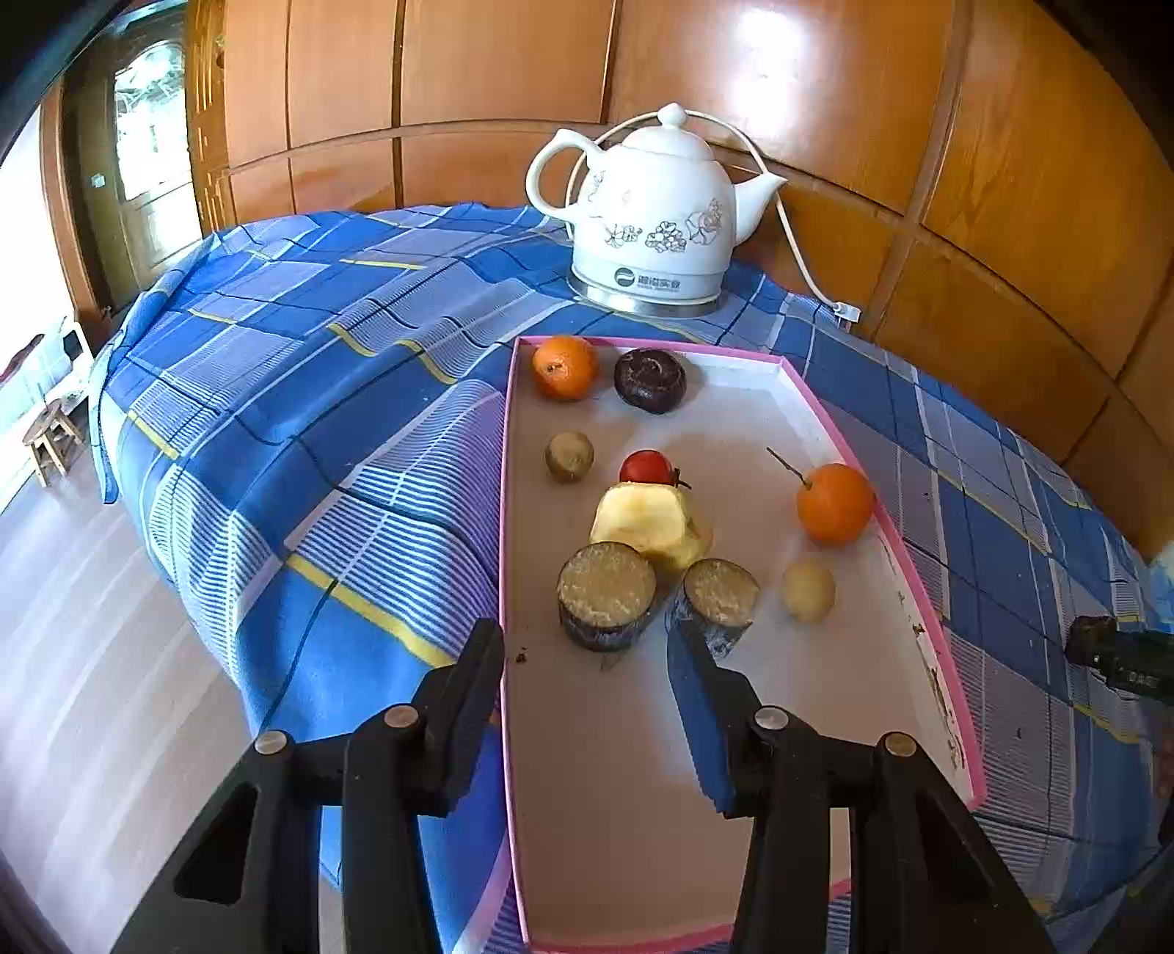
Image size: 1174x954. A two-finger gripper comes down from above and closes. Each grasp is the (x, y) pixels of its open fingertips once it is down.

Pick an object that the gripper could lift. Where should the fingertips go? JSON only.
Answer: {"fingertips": [[533, 511], [595, 434]]}

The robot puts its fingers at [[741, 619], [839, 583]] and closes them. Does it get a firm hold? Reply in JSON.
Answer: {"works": false, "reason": "blocked"}

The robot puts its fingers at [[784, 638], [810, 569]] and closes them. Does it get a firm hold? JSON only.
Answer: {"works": true}

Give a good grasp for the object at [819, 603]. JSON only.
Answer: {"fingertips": [[744, 567], [850, 633]]}

